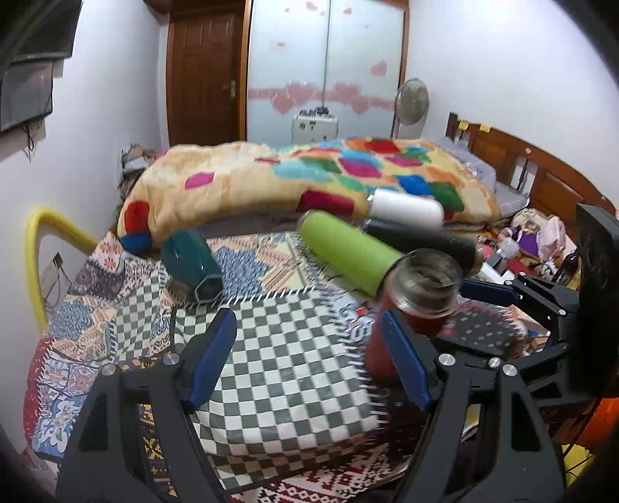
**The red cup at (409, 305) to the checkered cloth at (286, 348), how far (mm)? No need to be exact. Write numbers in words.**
one hundred forty-seven millimetres

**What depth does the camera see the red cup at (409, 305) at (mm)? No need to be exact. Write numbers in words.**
one hundred forty-nine millimetres

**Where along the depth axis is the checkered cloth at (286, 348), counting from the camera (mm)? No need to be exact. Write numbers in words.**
two hundred forty millimetres

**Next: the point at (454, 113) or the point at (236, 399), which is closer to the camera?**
the point at (236, 399)

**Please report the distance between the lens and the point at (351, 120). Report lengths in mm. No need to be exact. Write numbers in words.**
two thousand forty-eight millimetres

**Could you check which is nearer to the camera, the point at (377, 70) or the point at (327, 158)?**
the point at (327, 158)

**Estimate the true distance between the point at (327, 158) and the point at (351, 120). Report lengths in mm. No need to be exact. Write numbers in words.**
one thousand five hundred thirty millimetres

